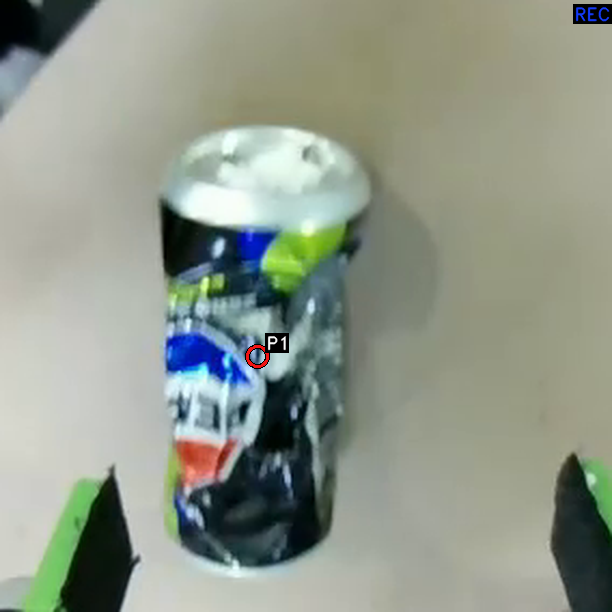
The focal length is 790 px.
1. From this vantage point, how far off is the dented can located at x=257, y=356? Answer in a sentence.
Measured from the camera, the dented can located at x=257, y=356 is 18.8 cm away.
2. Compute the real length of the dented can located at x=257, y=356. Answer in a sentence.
The true length of the dented can located at x=257, y=356, not its pixel size, is 12.1 cm.
